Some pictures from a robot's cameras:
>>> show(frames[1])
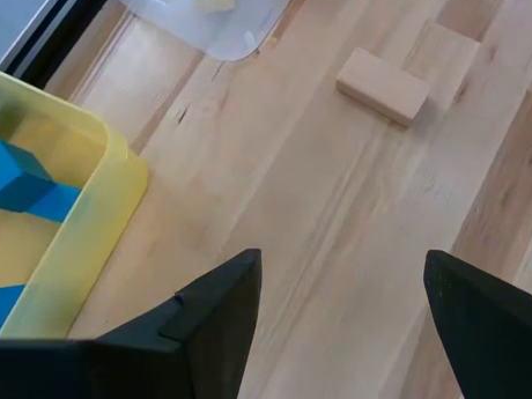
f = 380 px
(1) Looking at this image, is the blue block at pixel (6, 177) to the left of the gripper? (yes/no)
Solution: yes
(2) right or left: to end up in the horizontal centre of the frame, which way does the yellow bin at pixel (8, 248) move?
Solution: right
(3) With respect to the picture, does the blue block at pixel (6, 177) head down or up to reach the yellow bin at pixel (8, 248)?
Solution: down
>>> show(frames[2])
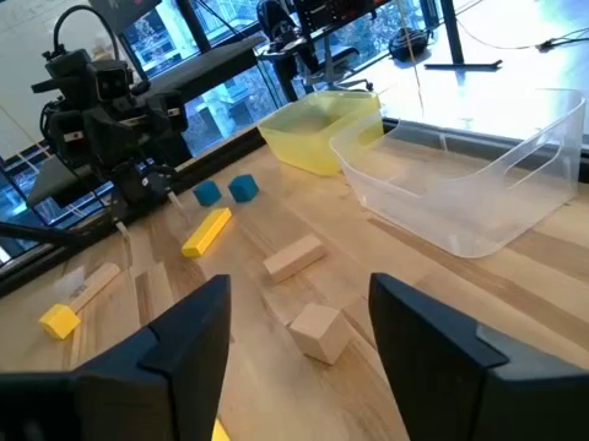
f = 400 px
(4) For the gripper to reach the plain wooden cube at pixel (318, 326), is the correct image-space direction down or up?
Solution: down
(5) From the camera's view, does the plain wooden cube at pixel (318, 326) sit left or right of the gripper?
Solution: right
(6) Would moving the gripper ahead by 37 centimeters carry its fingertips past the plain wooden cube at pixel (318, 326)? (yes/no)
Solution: yes
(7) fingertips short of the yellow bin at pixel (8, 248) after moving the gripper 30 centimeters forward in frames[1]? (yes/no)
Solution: no
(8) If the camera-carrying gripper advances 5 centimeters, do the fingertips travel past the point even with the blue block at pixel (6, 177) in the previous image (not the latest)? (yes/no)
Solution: no
